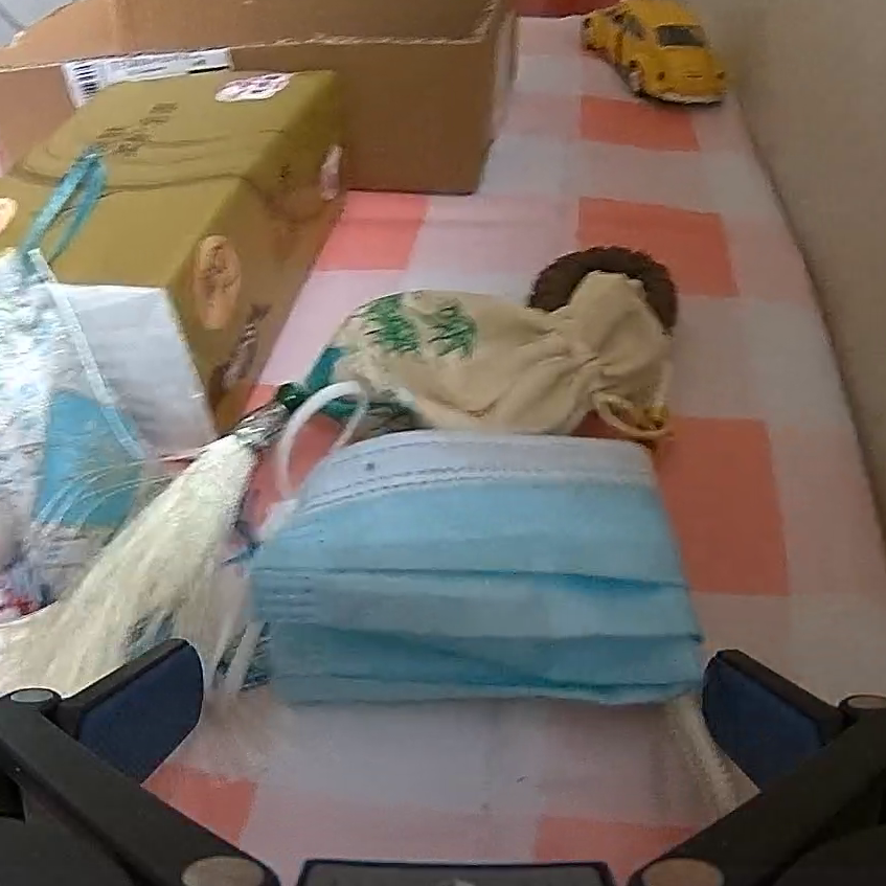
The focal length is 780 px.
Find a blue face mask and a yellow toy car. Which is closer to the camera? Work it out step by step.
Blue face mask: pixel (432, 564), depth ≈ 14.3 cm
Yellow toy car: pixel (653, 44), depth ≈ 33.9 cm
Depths: 14.3 < 33.9
Closer: blue face mask
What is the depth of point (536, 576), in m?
0.142
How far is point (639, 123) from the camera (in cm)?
33.4
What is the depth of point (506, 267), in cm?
25.4
